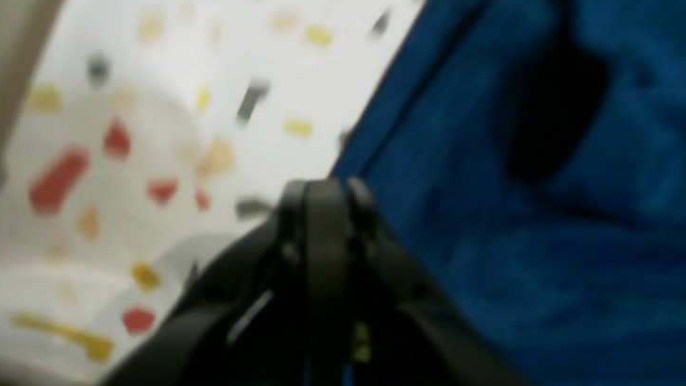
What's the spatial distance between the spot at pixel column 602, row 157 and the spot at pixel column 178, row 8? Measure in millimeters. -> 139 millimetres
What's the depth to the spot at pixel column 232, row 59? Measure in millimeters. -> 172 millimetres
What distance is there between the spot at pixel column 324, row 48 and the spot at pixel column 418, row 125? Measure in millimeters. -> 41 millimetres
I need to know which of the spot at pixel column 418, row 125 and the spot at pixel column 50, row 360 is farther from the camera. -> the spot at pixel column 418, row 125
